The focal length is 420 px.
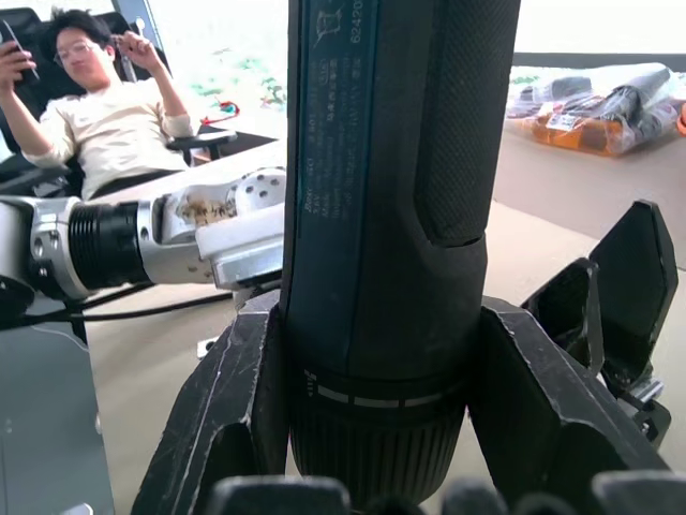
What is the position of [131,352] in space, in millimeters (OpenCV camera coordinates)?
(-159, 74, 314)

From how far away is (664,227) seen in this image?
0.463 ft

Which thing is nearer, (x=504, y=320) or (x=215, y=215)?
(x=504, y=320)

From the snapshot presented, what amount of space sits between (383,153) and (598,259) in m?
0.133

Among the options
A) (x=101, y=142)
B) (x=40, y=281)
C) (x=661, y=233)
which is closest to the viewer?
(x=661, y=233)

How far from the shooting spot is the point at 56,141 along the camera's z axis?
143.0cm

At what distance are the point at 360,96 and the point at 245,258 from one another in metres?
0.119

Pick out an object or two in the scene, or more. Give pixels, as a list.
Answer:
- seated person [90, 101]

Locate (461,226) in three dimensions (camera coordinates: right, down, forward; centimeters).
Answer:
(1.8, -0.4, 6.6)

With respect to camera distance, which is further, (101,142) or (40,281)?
(101,142)

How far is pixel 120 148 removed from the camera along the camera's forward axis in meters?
1.324

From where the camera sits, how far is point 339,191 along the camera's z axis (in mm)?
64

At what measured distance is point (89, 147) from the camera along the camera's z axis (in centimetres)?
140.2

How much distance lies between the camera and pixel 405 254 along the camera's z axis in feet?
0.211

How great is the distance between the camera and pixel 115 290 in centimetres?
36.6

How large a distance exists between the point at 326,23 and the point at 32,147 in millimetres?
1669

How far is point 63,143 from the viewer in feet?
4.779

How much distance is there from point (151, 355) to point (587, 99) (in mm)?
570
